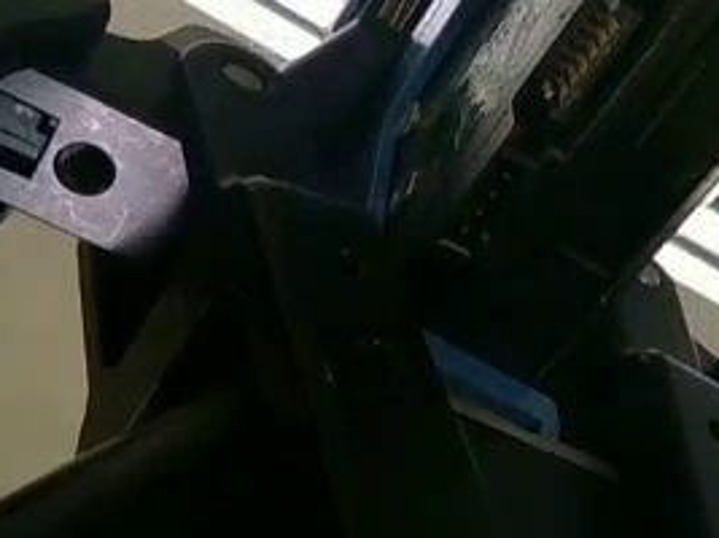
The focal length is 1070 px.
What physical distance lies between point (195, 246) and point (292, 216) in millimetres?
10

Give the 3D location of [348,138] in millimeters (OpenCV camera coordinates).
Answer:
(-1, -16, 130)

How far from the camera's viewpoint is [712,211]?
16.94 inches

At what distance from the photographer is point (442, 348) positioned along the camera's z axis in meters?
0.111

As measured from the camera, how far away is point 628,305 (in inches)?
4.80

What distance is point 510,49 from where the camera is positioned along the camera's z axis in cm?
11.3

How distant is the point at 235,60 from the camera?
12.1cm

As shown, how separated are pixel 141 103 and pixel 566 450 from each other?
0.054m

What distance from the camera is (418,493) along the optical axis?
0.076 meters

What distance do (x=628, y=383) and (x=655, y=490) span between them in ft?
0.052

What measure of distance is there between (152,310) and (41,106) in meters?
0.022

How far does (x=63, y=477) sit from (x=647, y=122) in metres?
0.062

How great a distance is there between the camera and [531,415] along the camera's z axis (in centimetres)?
10.8

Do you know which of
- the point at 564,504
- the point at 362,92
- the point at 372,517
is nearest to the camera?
the point at 372,517

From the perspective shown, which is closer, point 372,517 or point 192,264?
point 372,517

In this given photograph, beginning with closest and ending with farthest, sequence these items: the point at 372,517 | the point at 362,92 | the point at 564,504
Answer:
the point at 372,517 → the point at 564,504 → the point at 362,92

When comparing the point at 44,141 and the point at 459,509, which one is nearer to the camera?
the point at 459,509

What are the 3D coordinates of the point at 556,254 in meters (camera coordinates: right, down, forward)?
(0.020, -0.002, 0.109)

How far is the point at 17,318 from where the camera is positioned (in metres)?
1.604

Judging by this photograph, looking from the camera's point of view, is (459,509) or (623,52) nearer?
(459,509)

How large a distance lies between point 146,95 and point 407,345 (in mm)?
41

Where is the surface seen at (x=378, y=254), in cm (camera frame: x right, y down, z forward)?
(0.2, -0.1, 9.8)

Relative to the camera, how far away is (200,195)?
10.3 centimetres
